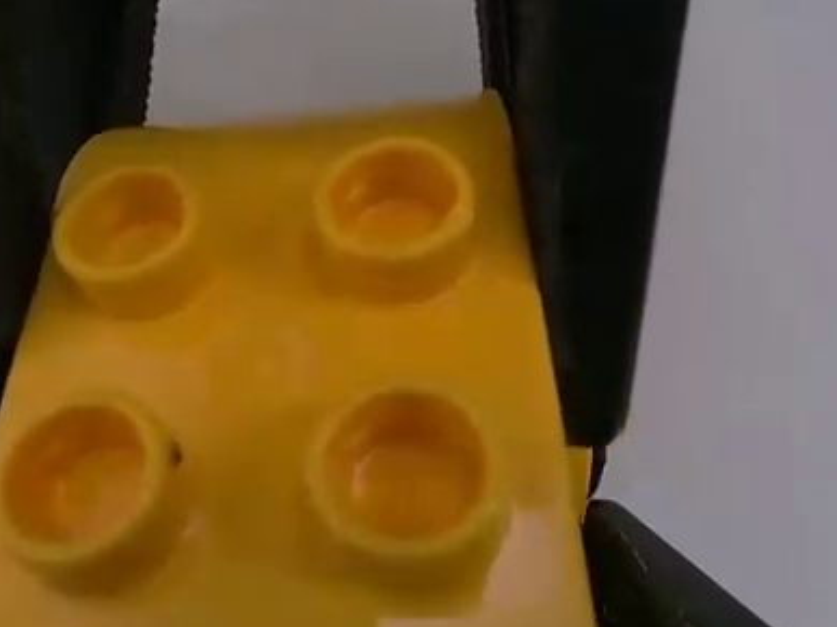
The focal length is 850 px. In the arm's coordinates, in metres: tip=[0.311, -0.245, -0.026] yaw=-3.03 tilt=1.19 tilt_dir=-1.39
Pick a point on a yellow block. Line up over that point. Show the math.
Yellow block: at (180, 615)
Going straight down, the gripper lands at: (313, 591)
Error right in the image: about 0.000 m
Error up in the image: about -0.021 m
Image right, in the arm's axes = (cos(yaw), sin(yaw)) = (cos(-3.03), sin(-3.03)) = (-0.994, -0.111)
Image up, in the arm's axes = (-sin(yaw), cos(yaw)) = (0.111, -0.994)
Move = error right * image right + error up * image up = 0.000 * (-0.994, -0.111) + (-0.021) * (0.111, -0.994) = (-0.002, 0.021) m
New position = tip + move = (0.311, -0.245) + (-0.002, 0.021) = (0.309, -0.224) m
Length of the move = sqrt((-0.002)^2 + 0.021^2) = 0.021 m
Lined up already (within 0.02 m)? 0.021 >= 0.02, so no
